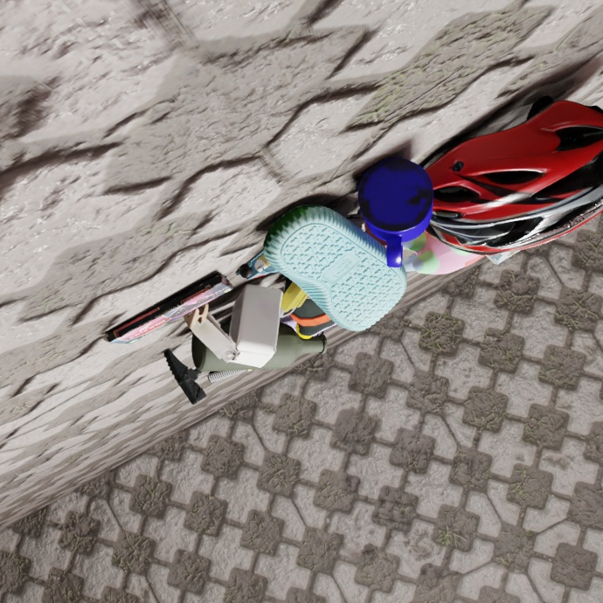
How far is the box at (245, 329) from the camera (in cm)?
110.7
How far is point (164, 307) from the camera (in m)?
0.955
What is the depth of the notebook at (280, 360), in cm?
141.5
